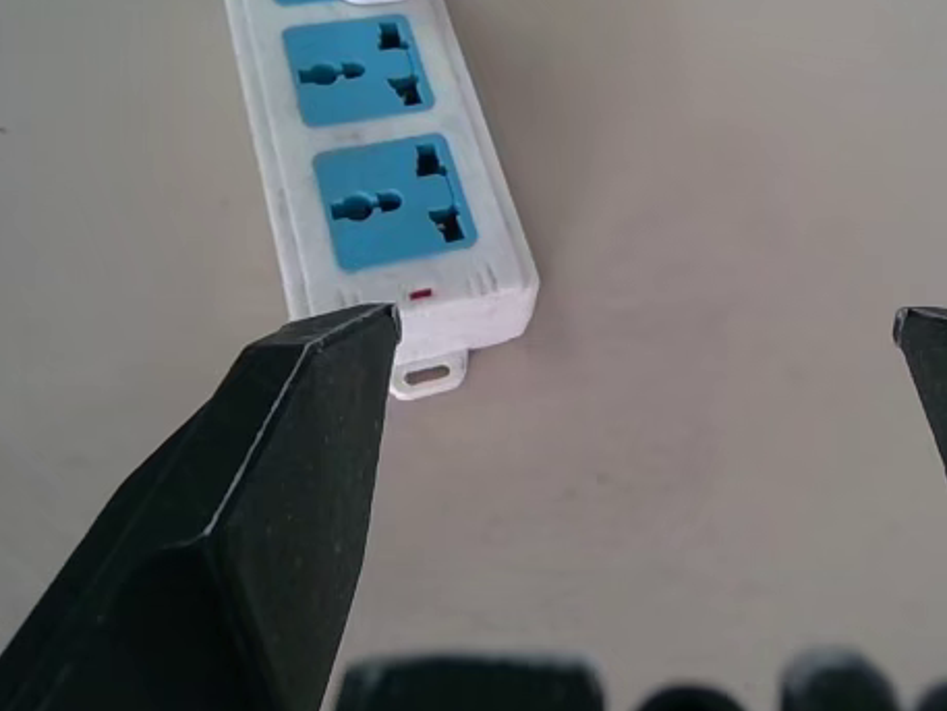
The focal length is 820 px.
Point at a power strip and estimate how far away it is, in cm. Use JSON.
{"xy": [390, 200], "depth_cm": 20.4}
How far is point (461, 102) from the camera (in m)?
0.218
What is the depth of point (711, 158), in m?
0.272
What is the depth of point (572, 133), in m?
0.263
